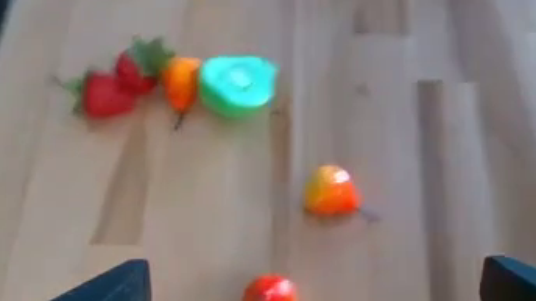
gripper lateral delta to the small red fruit at x=270, y=295: 0.015 m left
end effector to the small red fruit at x=270, y=295 axial: 0.147 m
Wrist camera up/down from the gripper's centerline toward the small red fruit at x=270, y=295: Down
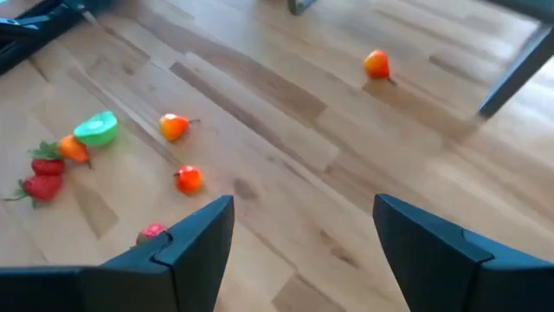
gripper lateral delta to the small orange-red stemmed fruit at x=187, y=176: 0.116 m left
end effector to the strawberry at x=47, y=167 axial: 0.208 m
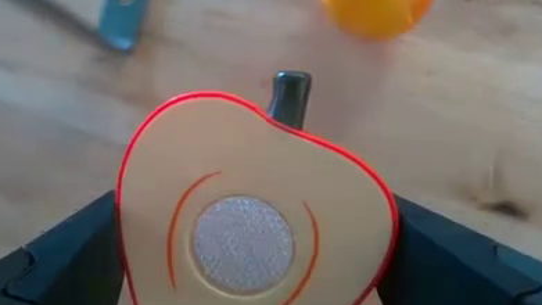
gripper lateral delta to the pale fruit slice at x=216, y=157: 0.009 m left
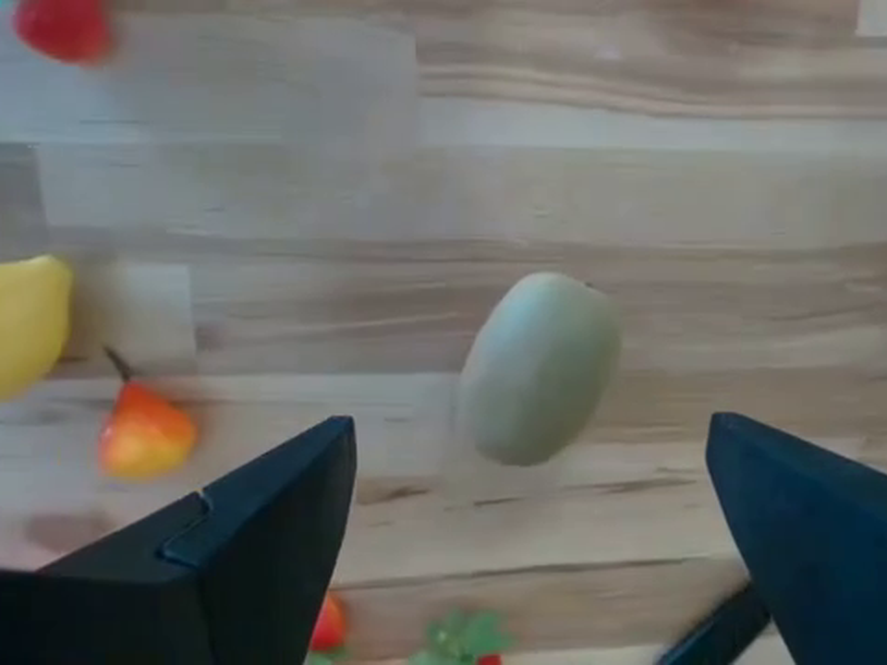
gripper lateral delta to the strawberry at x=329, y=636: 0.077 m left
